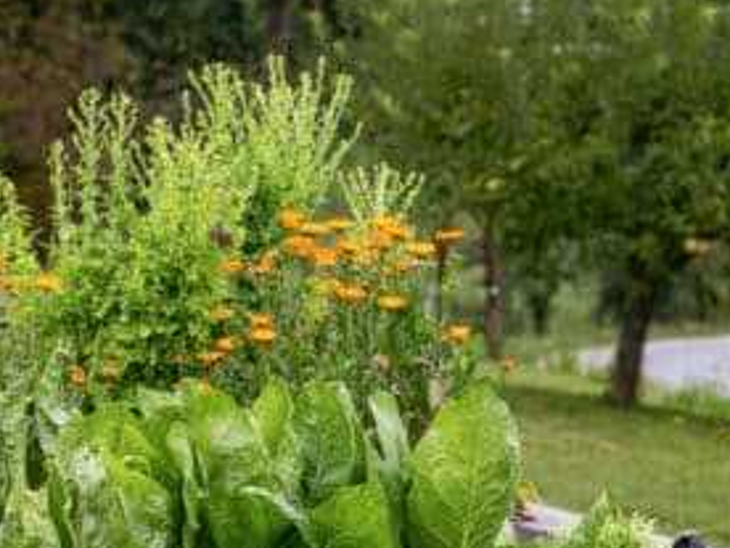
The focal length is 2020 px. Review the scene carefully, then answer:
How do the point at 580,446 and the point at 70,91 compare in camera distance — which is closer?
the point at 580,446

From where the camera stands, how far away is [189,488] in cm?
330

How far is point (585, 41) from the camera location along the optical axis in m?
14.9

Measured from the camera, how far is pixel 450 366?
15.6ft

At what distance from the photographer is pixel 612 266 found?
54.4ft

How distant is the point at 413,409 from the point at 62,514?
1627 mm

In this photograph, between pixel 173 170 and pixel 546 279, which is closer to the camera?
pixel 173 170

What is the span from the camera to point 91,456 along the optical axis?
10.9 feet

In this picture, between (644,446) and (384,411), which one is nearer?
(384,411)

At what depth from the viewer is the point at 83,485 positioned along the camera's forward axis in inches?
127

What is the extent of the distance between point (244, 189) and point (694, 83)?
10.2 metres

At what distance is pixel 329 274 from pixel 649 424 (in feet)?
33.5

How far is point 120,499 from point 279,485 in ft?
1.00

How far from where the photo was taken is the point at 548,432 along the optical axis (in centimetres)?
1385

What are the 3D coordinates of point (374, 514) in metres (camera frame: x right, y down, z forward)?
(0.02, 0.39, 3.25)

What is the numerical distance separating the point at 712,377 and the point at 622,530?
17922 mm

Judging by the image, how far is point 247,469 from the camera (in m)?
3.38

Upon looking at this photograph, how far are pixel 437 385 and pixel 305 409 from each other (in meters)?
1.26

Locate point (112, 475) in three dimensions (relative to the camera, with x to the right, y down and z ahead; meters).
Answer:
(-0.40, 0.32, 3.25)

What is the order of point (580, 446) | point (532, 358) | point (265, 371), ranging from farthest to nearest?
point (532, 358) > point (580, 446) > point (265, 371)

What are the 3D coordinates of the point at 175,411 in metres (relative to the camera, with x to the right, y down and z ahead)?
(-0.34, 0.25, 3.65)

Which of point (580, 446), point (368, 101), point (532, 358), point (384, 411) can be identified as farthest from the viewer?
point (532, 358)

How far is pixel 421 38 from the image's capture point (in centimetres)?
1513
